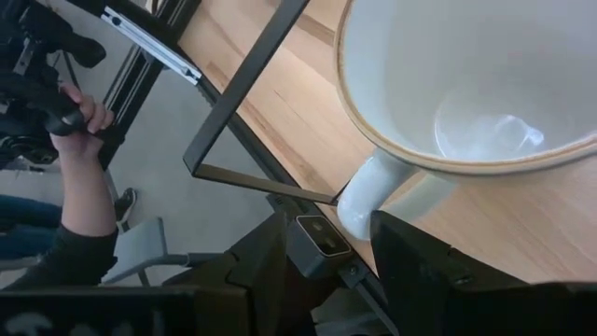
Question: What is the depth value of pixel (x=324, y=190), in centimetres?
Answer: Maybe 29.6 cm.

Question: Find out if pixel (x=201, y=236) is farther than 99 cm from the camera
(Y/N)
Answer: Y

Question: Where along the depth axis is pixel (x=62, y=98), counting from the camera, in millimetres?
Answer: Estimated at 409 mm.

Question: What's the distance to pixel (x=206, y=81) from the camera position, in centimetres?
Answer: Roughly 43.8 cm from the viewpoint.

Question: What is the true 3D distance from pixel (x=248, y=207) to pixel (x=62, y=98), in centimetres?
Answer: Estimated: 87.0 cm.

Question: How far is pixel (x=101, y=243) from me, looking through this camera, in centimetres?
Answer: Depth: 53.3 cm.

